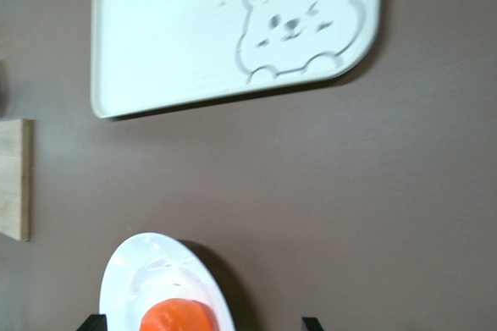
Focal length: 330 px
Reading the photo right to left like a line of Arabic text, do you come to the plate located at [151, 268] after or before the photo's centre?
after
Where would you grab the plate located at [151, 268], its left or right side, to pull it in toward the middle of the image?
right
